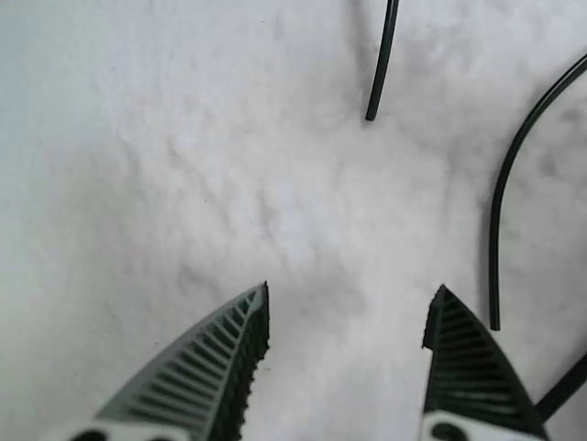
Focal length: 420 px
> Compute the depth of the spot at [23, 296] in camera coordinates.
around 17.4 centimetres
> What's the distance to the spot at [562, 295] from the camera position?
around 13.8 centimetres
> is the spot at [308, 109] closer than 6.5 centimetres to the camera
nope
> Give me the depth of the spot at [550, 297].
around 13.9 centimetres
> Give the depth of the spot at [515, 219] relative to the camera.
around 14.2 centimetres
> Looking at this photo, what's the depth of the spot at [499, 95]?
around 14.6 centimetres
